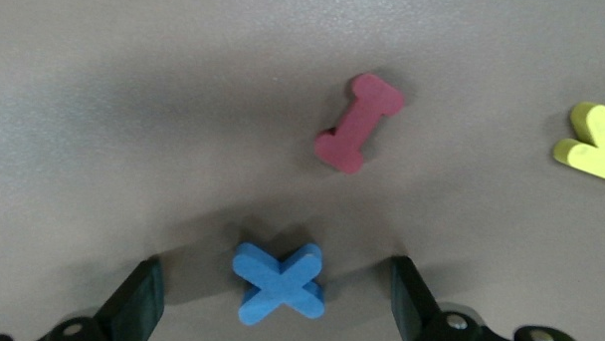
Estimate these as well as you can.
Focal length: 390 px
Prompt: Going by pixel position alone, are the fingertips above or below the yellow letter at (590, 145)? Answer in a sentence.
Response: The fingertips appear below the yellow letter at (590, 145) in the shot.

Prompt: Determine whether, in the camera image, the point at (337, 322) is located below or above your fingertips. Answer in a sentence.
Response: In the camera image, the point at (337, 322) is below the fingertips.

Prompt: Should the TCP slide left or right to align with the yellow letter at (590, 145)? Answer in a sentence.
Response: For alignment with the yellow letter at (590, 145), the direction of travel is right.

